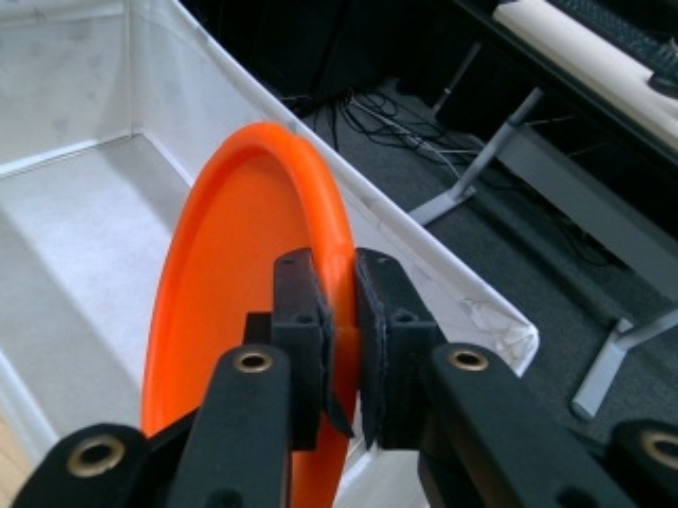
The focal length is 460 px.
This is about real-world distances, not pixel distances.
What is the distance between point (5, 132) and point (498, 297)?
0.478 metres

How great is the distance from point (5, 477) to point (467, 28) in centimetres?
107.8

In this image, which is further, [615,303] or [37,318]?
[615,303]

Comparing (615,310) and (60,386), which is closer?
(60,386)

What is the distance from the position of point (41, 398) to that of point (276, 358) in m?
0.373

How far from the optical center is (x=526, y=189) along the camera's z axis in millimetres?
2128

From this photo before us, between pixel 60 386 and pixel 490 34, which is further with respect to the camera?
pixel 490 34

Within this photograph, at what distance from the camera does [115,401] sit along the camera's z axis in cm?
36.9

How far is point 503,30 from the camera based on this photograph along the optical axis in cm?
98.8

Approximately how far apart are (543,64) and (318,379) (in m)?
1.056

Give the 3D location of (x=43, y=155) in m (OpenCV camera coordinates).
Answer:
(-0.323, -0.108, 0.471)

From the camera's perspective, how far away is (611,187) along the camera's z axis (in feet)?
5.120

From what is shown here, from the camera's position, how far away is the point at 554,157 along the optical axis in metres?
1.568

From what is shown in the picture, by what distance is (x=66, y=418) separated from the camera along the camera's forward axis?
1.141ft

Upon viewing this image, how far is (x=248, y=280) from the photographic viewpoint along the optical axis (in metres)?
0.200

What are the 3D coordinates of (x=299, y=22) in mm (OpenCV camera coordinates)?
(-133, -767, 1511)

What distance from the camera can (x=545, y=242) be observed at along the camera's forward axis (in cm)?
195.9

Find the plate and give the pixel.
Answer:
(240, 318)
